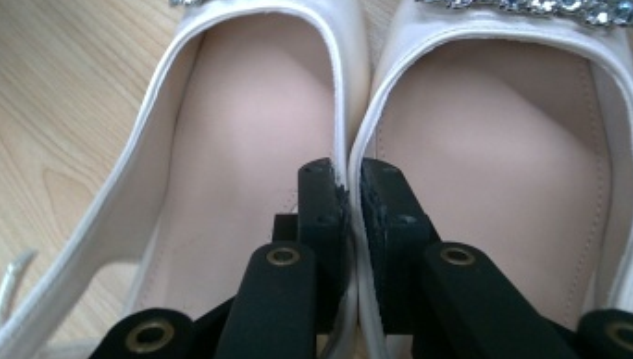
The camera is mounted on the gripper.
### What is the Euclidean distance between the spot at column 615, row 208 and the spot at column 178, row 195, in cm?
15.4

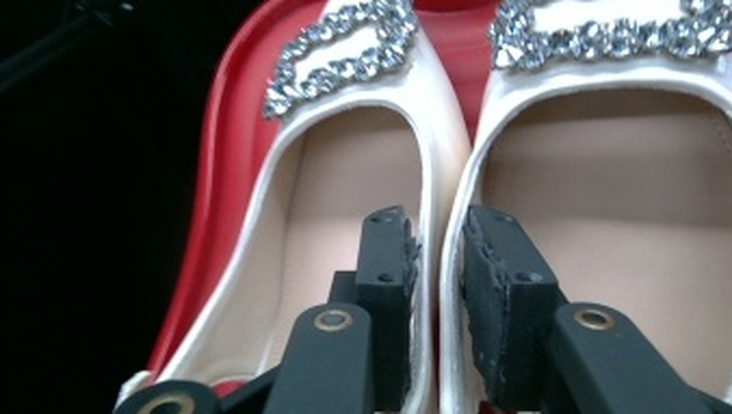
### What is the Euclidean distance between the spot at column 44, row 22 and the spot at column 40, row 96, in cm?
13.3

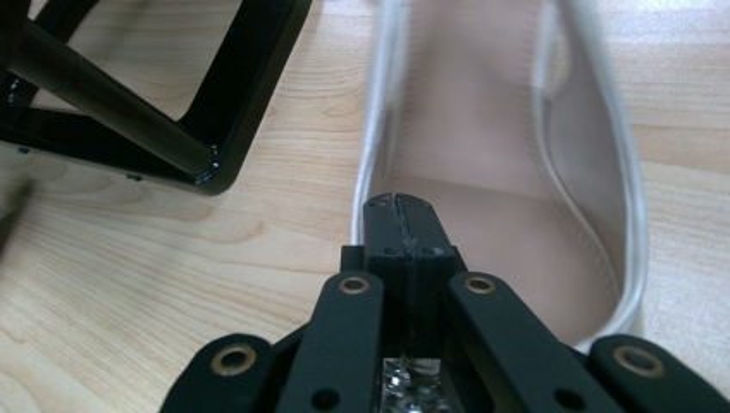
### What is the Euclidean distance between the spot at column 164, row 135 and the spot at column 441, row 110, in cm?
11.3

